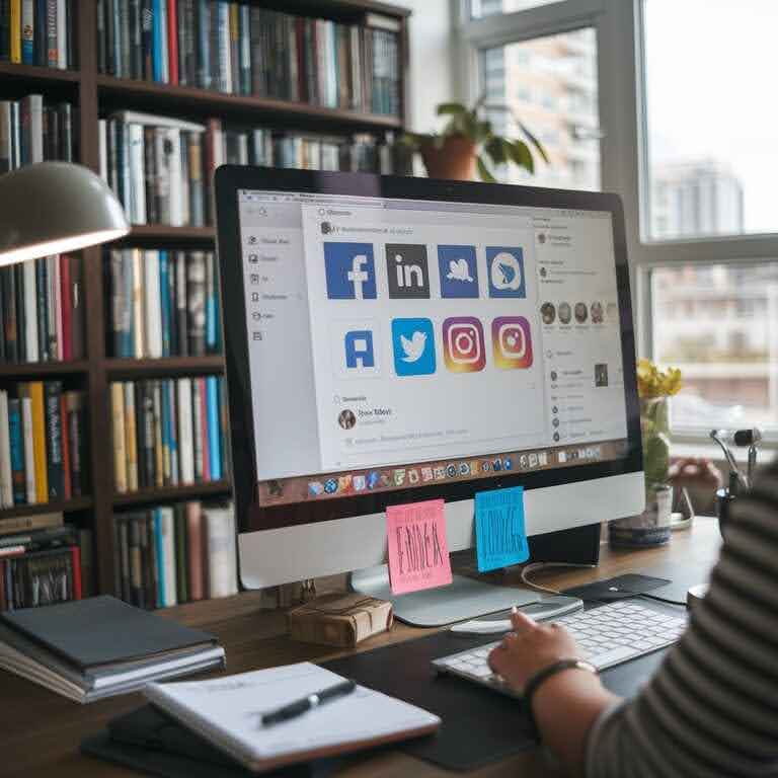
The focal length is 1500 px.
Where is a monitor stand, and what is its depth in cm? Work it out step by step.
Position in the image: (441, 599)
Opposite edges: (352, 589), (538, 601)
Size in the image = sqrt((538 - 352)^2 + (601 - 589)^2) = 186 px
True size ≈ 23.8 cm
Distance = focal length * true size / size in the image = 1500 * 23.8 / 186 = 191.9 cm
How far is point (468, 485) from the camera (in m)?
1.878
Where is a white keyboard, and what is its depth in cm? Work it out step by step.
Position in the image: (591, 637)
Opposite edges: (439, 672), (684, 619)
Size in the image = sqrt((684 - 439)^2 + (672 - 619)^2) = 251 px
True size ≈ 28.6 cm
Distance = focal length * true size / size in the image = 1500 * 28.6 / 251 = 170.9 cm
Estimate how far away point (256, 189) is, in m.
1.735
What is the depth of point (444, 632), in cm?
177.6
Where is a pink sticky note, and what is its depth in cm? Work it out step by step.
Position in the image: (417, 546)
Opposite edges: (417, 502), (417, 590)
Size in the image = 590 - 502 = 88 px
True size ≈ 10.6 cm
Distance = focal length * true size / size in the image = 1500 * 10.6 / 88 = 180.7 cm
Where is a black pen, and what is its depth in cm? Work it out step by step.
Position in the image: (307, 703)
Opposite edges: (262, 722), (355, 683)
Size in the image = sqrt((355 - 262)^2 + (722 - 683)^2) = 101 px
True size ≈ 9.7 cm
Distance = focal length * true size / size in the image = 1500 * 9.7 / 101 = 144.1 cm
